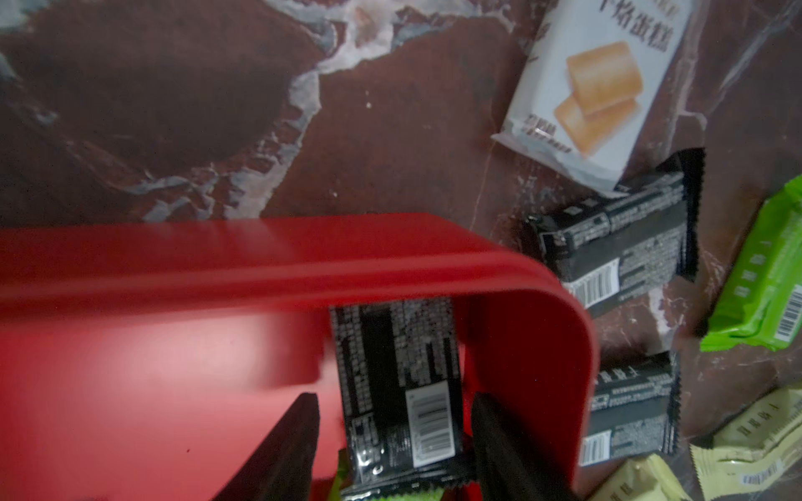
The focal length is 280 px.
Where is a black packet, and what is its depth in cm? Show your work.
Location: (392, 346)
Opposite edges: (342, 404), (461, 391)
Apparent size = sqrt((461 - 342)^2 + (404 - 391)^2) = 120 px
Physical size ≈ 4.0 cm
Depth = focal length * physical size / apparent size = 280 * 4.0 / 120 = 9.3 cm
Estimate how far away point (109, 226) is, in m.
0.080
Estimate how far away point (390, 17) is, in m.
0.087
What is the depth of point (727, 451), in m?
0.167
